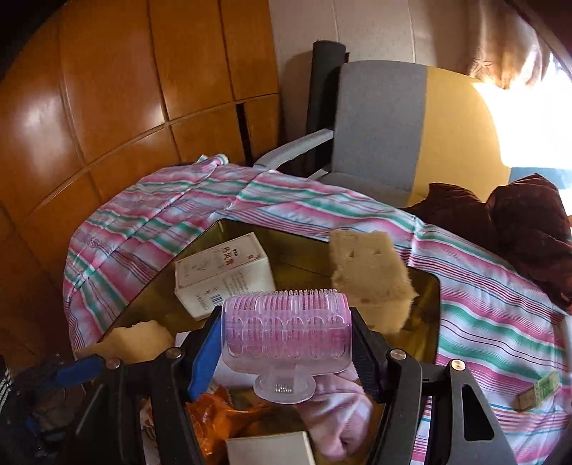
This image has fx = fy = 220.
### From the camera's viewpoint, is point <305, 160> closer in than the white box at <222, 279>? Yes or no?
No

### closer one? point <367, 226> / the orange snack bag at <222, 415>
The orange snack bag at <222, 415>

### For this image, determine the depth of the pink cloth at <340, 419>.
10.4 cm

### What's the as-the-crow-flies distance from the orange snack bag at <222, 415> to the white box at <222, 279>?
12.5 cm

### Would you say point <111, 342> or point <136, 250> is farther from the camera?
Point <136, 250>

### Given 30 cm, is point <364, 240> nearer the camera than that? Yes or no?
Yes

### Straight-line distance, point <136, 250> to point <305, 160>?
93.1 cm

### Could you estimate how far point <251, 71> is from the camera?
89.0 cm

